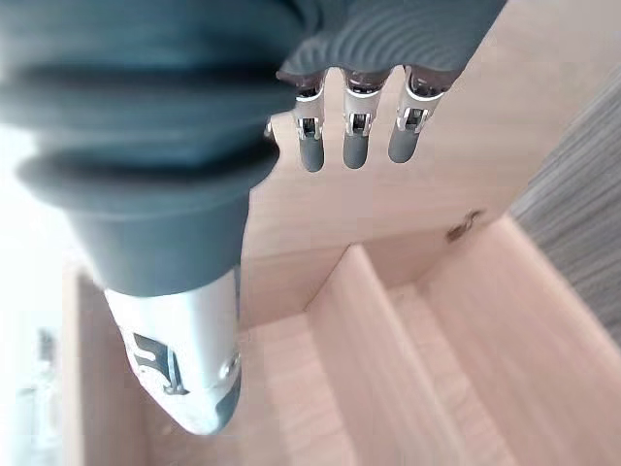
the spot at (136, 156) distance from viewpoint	5 centimeters
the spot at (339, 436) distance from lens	49 centimeters
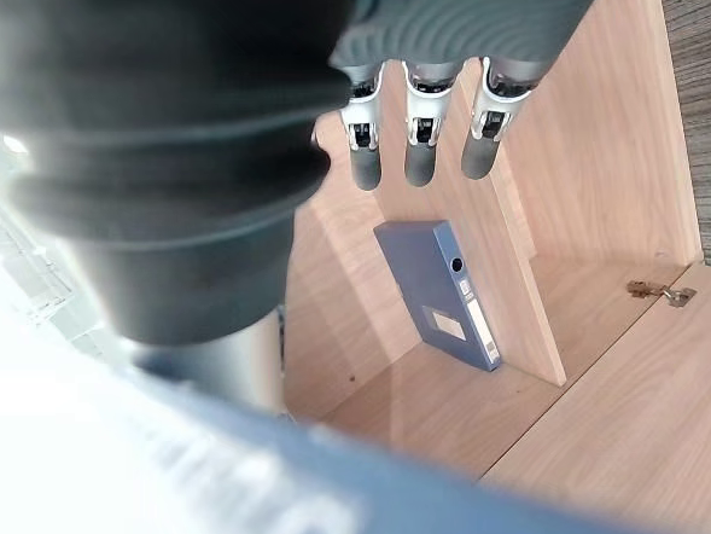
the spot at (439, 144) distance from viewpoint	38 centimeters
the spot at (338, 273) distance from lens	50 centimeters
